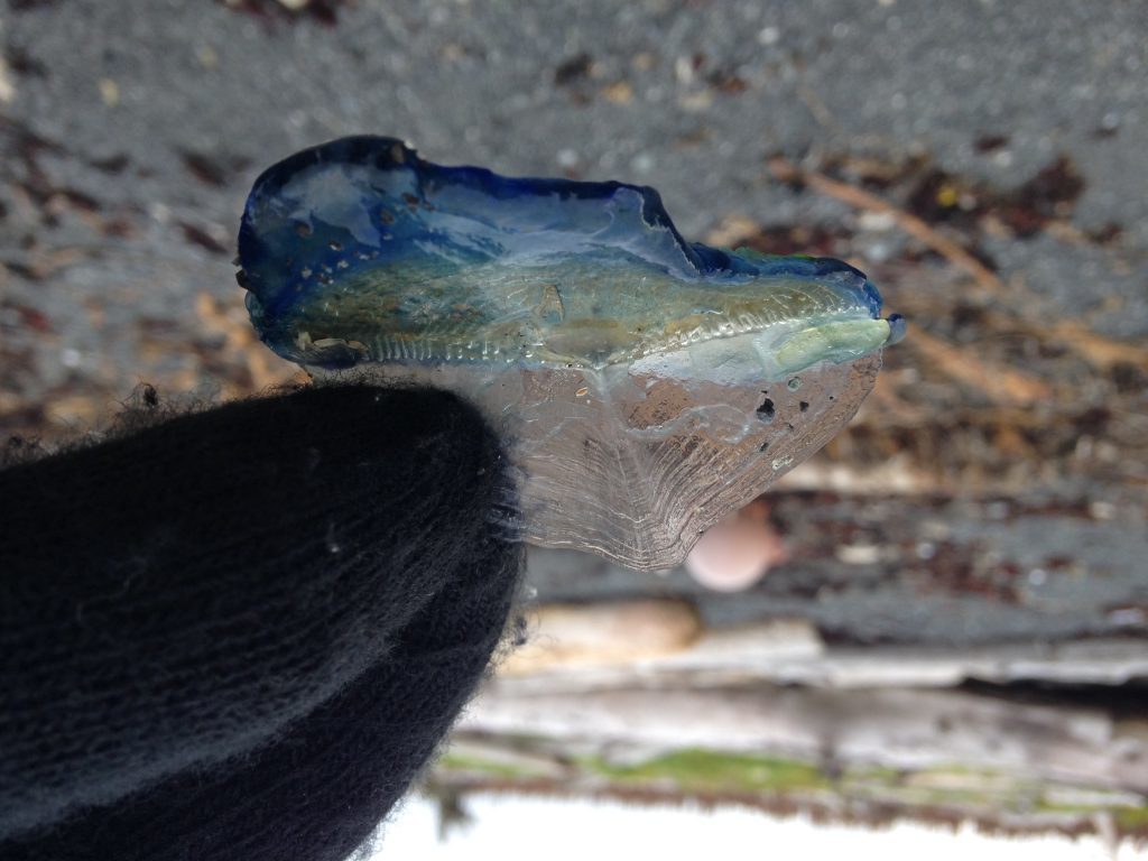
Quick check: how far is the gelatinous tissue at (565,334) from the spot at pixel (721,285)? 1.4 cm
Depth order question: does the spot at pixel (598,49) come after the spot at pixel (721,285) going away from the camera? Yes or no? Yes
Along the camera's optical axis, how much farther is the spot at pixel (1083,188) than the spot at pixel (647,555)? 3.4 cm
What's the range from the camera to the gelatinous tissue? 11.4 cm
